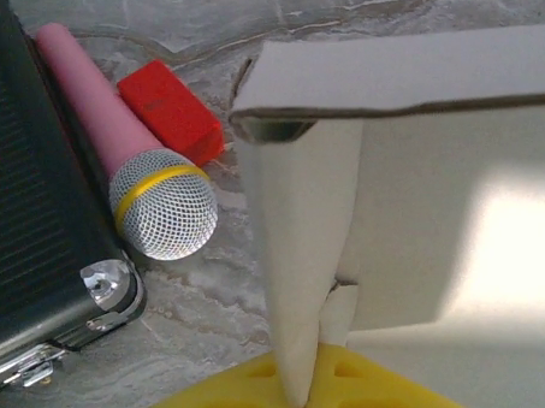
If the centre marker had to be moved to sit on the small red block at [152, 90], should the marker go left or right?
Left
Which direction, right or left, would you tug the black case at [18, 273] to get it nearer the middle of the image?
Right
